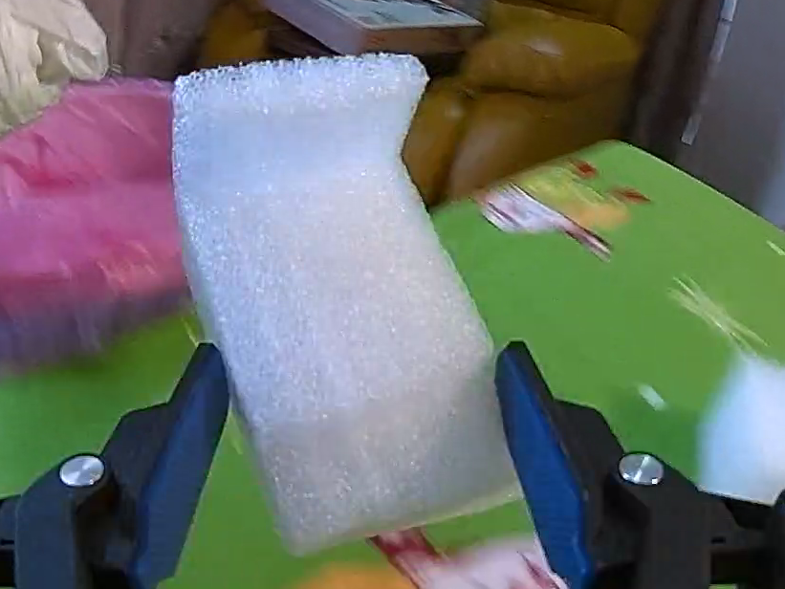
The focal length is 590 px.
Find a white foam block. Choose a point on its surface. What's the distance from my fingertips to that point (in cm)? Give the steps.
Where the fingertips would meet: pixel (369, 374), depth ≈ 12.9 cm
White foam block: pixel (346, 326), depth ≈ 10.4 cm
Ahead = object depth − fingertip depth = 10.4 − 12.9 = -2.5 cm
Right of the fingertips ≈ -0.4 cm
Down from the fingertips ≈ -1.6 cm
Total distance = √(ahead² + right² + down²) = √((-2.5)² + (-0.4)² + (-1.6)²) = 3.0 cm
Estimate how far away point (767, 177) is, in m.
1.279
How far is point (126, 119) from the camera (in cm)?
44.7
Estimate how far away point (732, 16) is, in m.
1.224
